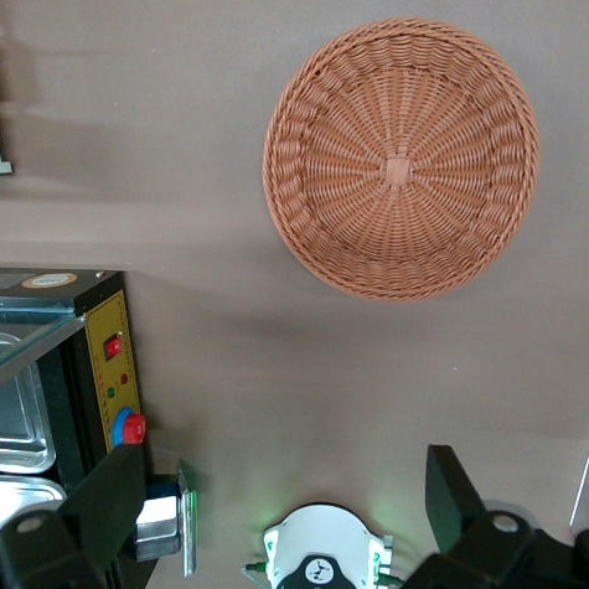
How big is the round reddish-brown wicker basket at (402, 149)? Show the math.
Actual span ~ 28.8 cm
Edges: (400, 20), (400, 299)
Span in pixels = 299 - 20 = 279 px
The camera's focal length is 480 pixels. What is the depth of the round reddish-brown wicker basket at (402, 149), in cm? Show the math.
Depth = focal length * actual span / span in pixels = 480 * 28.8 / 279 = 49.5 cm
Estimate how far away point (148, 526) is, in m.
0.68
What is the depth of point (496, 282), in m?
0.60
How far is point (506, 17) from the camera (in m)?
0.51
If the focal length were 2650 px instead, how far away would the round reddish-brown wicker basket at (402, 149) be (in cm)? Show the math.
Depth = focal length * actual span / span in pixels = 2650 * 28.8 / 279 = 273.5 cm
